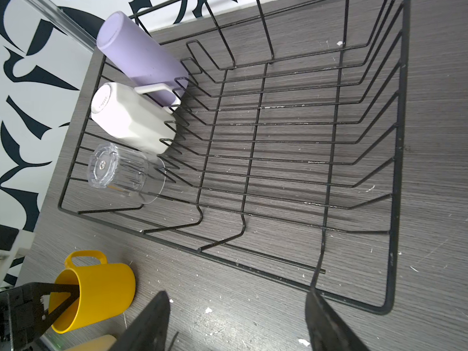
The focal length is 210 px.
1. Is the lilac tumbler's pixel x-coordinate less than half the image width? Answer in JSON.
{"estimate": "yes"}
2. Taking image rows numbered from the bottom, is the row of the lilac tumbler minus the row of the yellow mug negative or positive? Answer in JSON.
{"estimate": "positive"}
